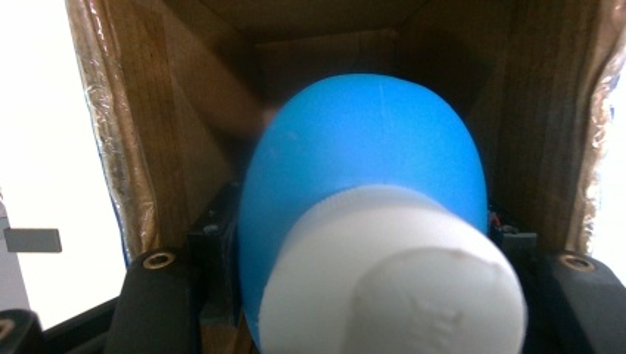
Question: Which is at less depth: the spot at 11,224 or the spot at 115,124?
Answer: the spot at 115,124

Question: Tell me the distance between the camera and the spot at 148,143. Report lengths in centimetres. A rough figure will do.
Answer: 7cm

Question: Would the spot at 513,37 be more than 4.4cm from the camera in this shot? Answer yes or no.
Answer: yes

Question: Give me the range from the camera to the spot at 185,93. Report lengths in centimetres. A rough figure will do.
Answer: 9cm

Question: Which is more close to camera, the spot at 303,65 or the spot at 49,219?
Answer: the spot at 303,65

